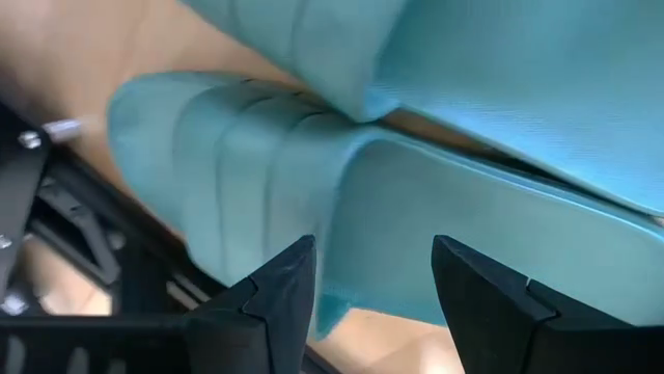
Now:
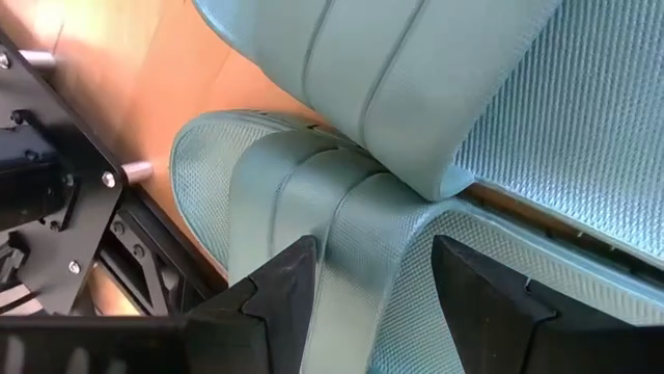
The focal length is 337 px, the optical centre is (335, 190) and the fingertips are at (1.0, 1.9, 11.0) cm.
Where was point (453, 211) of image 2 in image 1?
[381, 140]
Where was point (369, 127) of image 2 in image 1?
[299, 52]
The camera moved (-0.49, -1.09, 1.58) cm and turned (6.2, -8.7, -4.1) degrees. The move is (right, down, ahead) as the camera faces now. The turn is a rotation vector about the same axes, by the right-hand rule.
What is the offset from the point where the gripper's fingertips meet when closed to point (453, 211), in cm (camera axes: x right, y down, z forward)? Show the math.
In image 1: (381, 140)
Lens distortion: small
With the camera's turn undone = (381, 140) rotated by (-6.2, 8.7, 4.1) degrees = (436, 181)
Parallax in y = 181 − 211 = -30 px
Pixels from centre = 181 − 190 = -9 px
Depth = (focal length × move down − pixels from centre × move ahead) ÷ parallax = (337 × (-1.09) − (-9) × 1.58) ÷ (-30) = (-367.33 − (-14.22)) ÷ (-30) = -353.11 ÷ (-30) = 11.8 cm
Right of the camera = (x − centre x) × depth ÷ focal length = (453 − 335) × 11.8 ÷ 337 = 4.1 cm
Down from the camera = (y − centre y) × depth ÷ focal length = (211 − 190) × 11.8 ÷ 337 = 0.7 cm
Offset = (right, down, depth) − fingertips = (4.1, 0.7, 11.8) − (1.0, 1.9, 11.0) = (3.1, -1.2, 0.8) cm
Between the fingers? maybe
